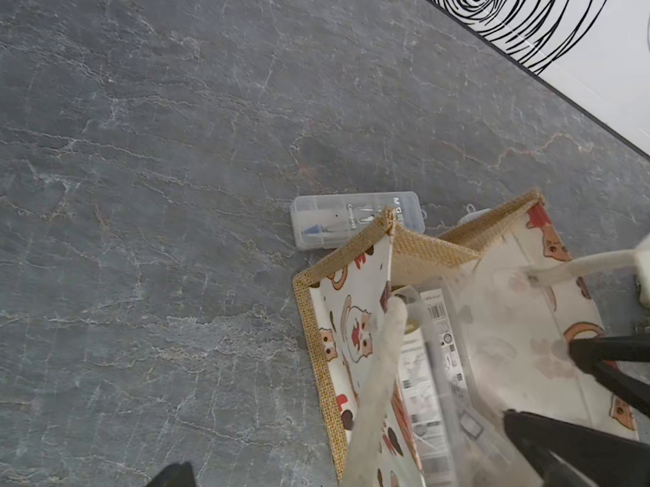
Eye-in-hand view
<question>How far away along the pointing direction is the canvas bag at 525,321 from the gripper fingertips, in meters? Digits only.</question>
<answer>0.191</answer>
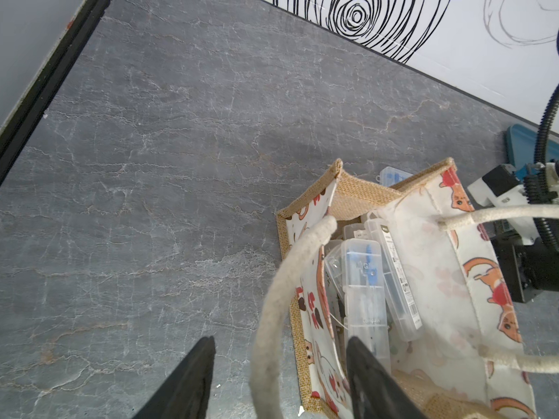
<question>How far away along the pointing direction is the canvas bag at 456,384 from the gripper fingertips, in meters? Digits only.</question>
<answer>0.064</answer>
